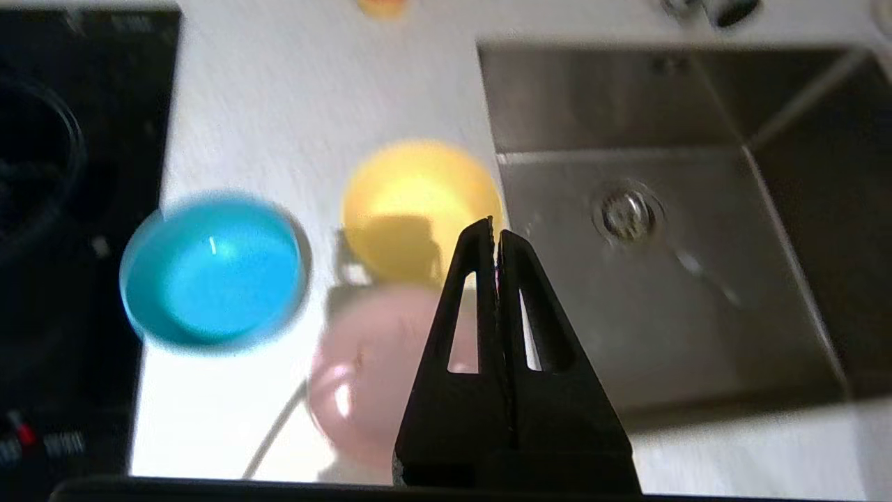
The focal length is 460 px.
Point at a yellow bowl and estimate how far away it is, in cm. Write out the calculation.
Pixel: (417, 206)
Edges: (364, 269), (461, 150)
Span in pixels = √((461 − 364)² + (269 − 150)²) = 154 px
True span ≈ 12.4 cm
Distance = focal length × true span / span in pixels = 460 × 12.4 / 154 = 37.0 cm
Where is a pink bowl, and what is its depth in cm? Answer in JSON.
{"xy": [375, 369], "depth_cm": 34.3}
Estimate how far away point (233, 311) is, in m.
0.344
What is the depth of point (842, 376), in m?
0.618
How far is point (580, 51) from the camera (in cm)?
51.1
